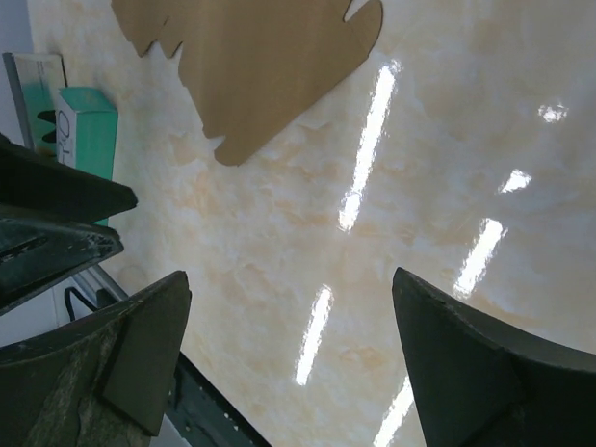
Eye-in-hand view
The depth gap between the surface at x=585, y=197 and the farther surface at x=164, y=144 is 193 millimetres.
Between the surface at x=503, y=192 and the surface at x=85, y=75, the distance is 432 millimetres.
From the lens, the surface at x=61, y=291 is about 686 millimetres away.
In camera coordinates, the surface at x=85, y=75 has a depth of 413 millimetres.
